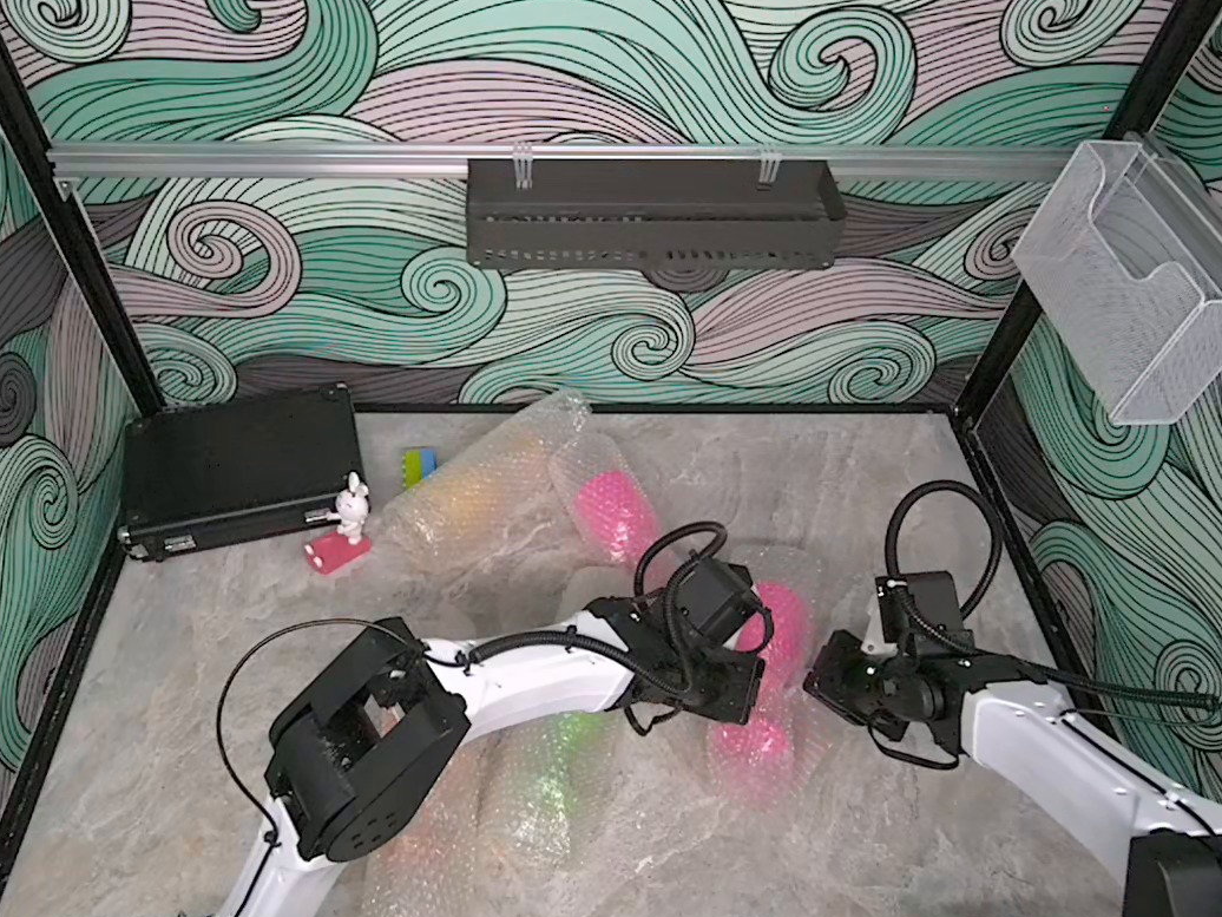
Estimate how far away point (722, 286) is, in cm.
113.3
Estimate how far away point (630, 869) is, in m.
0.836
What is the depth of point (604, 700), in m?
0.633
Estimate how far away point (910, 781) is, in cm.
88.7
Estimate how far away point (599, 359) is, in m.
1.225
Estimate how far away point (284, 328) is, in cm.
115.4
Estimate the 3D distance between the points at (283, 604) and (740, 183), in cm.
72.2
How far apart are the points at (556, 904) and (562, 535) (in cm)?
43.6
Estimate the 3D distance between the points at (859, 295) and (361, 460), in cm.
70.3
